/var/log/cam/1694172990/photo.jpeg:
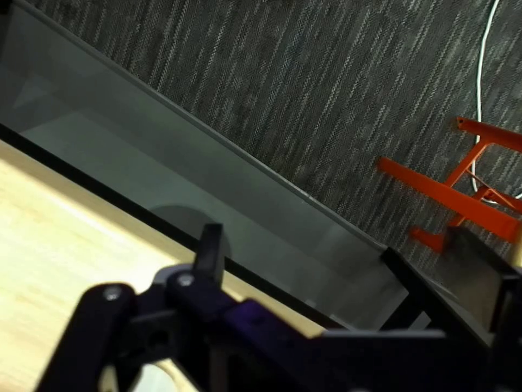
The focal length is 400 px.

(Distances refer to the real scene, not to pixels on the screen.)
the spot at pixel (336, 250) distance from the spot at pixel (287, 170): 0.326 metres
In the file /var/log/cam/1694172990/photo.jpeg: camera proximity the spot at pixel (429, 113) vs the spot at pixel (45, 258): the spot at pixel (45, 258)
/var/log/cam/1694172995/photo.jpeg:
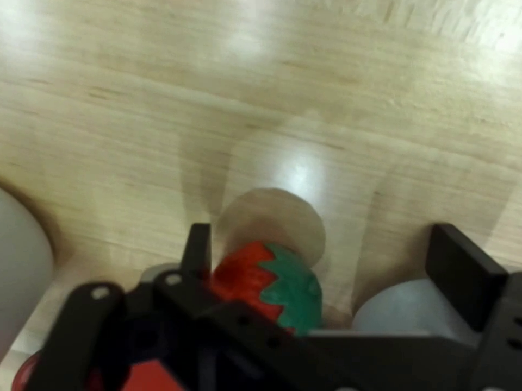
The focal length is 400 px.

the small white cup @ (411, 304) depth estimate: 0.157 metres
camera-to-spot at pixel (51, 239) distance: 0.191 metres
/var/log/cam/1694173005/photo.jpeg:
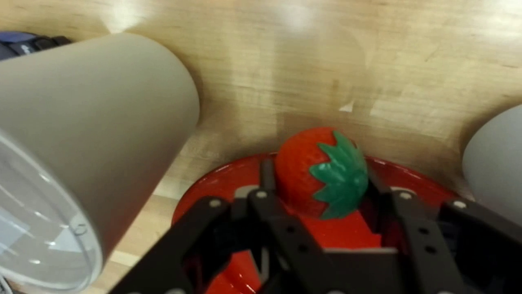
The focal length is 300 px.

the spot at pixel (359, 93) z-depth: 0.176 metres
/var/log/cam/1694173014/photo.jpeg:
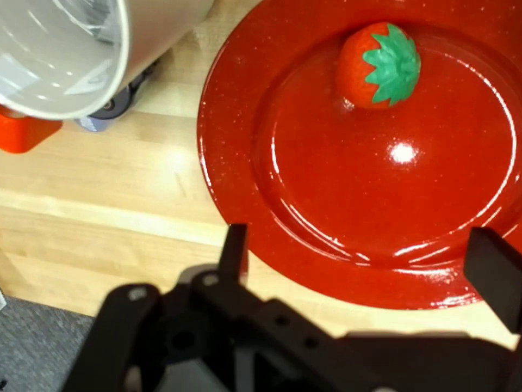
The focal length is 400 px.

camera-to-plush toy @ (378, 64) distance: 0.191 metres
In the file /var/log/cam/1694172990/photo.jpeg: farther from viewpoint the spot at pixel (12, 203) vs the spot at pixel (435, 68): the spot at pixel (435, 68)
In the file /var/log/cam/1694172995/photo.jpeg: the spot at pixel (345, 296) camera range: 0.184 metres
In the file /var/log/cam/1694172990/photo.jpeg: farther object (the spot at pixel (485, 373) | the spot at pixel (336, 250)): the spot at pixel (336, 250)
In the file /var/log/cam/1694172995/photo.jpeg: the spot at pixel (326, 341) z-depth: 0.093 metres
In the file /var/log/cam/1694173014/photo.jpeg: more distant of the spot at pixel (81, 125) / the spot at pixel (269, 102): the spot at pixel (81, 125)
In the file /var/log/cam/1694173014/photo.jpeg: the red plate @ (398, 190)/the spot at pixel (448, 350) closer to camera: the spot at pixel (448, 350)
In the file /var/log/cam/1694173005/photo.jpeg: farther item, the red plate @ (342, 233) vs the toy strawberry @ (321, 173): the red plate
